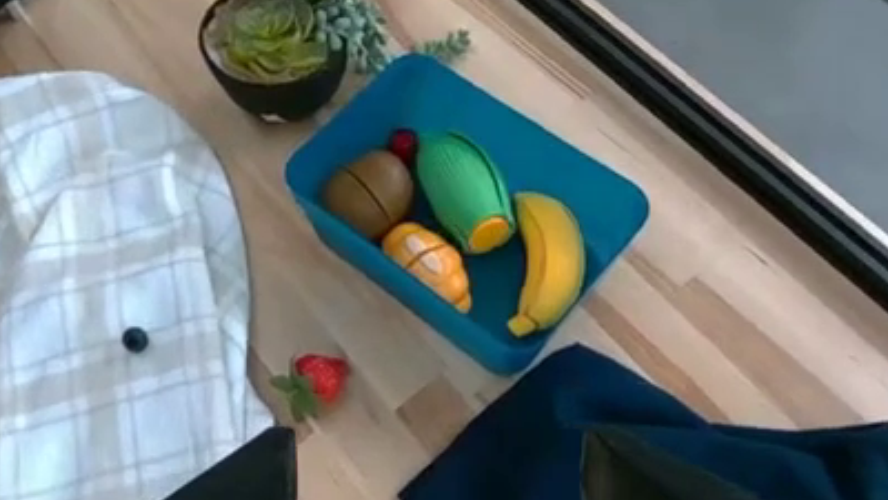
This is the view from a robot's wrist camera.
If I crop a thin strip at a time from the right side, which of the red berry at <316, 378> or the teal tupperware at <496, 123> stays in the picture longer?
Answer:
the red berry
If the red berry at <316, 378> were shoved sideways into the teal tupperware at <496, 123>, which side of the red berry at <316, 378> would take the hit, left or right, as the camera sees it?
Answer:
right
